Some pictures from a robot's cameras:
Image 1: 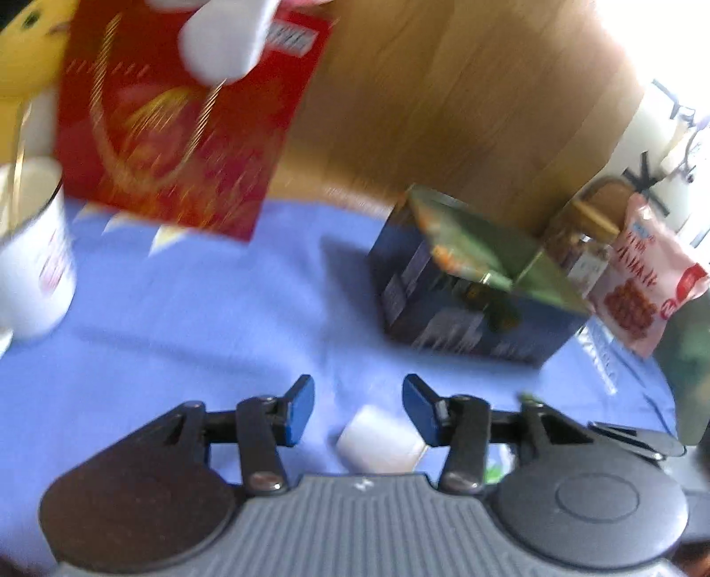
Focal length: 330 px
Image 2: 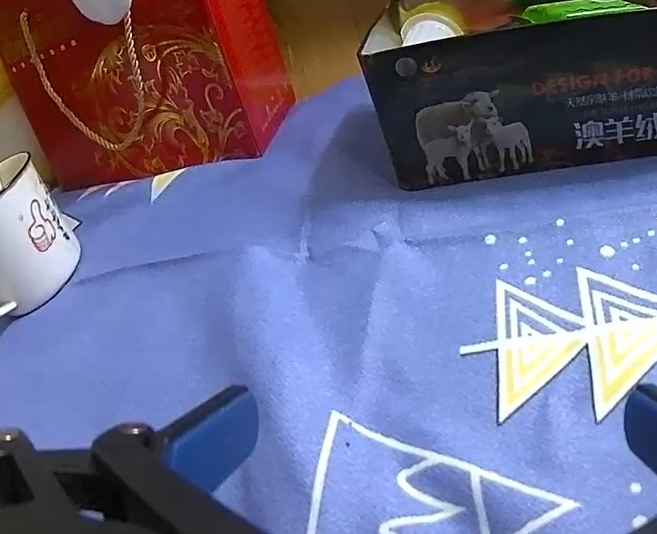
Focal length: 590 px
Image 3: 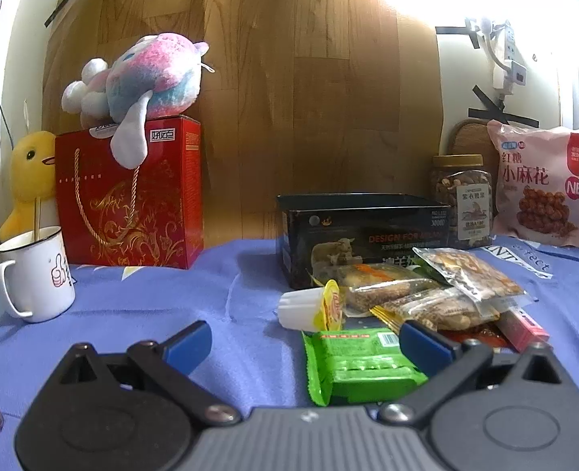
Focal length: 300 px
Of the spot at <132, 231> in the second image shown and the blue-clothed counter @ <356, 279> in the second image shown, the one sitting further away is the spot at <132, 231> in the second image shown.
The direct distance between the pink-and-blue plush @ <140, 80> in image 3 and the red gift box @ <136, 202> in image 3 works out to 151 mm.
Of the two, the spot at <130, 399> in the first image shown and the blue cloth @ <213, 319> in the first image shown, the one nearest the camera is the spot at <130, 399> in the first image shown.
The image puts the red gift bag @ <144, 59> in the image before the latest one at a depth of 395 mm.
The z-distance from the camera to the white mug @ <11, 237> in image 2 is 351 mm.
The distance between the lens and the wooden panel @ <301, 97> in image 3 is 442 mm.
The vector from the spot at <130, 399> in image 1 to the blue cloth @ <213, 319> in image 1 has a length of 78 mm.
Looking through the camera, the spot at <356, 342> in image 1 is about 245 mm away.
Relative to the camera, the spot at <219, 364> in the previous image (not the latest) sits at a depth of 269 mm.
